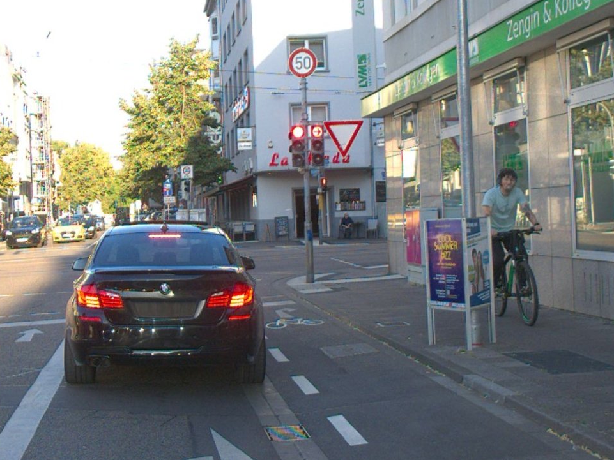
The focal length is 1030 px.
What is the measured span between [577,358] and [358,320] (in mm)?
4430

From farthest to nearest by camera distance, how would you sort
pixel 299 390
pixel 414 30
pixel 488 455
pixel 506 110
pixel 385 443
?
pixel 414 30
pixel 506 110
pixel 299 390
pixel 385 443
pixel 488 455

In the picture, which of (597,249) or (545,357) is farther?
(597,249)

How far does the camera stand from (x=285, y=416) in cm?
826

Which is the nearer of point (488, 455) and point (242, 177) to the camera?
point (488, 455)

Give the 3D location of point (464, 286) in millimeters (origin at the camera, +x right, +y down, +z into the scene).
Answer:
(1557, 537, 10523)

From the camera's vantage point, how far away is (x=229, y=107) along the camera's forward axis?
64.5 meters

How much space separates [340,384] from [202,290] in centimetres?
151

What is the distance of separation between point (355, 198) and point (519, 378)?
42348mm

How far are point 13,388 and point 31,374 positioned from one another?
909mm

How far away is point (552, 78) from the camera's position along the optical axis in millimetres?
13757

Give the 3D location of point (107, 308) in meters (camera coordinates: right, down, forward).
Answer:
(-1.72, 0.65, 8.75)

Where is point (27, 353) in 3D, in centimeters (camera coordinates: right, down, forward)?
(-323, 137, 1167)

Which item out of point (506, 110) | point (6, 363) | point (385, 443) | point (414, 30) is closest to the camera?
point (385, 443)

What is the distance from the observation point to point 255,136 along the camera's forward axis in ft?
166

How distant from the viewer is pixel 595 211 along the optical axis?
12.9m

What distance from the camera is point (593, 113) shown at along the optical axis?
522 inches

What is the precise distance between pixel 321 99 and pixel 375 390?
4246cm

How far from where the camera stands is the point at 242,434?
7487 mm

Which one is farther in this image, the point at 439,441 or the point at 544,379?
the point at 544,379

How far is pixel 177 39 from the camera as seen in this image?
5282cm

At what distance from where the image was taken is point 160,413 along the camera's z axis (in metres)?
8.21

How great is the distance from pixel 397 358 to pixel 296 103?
40.5 meters
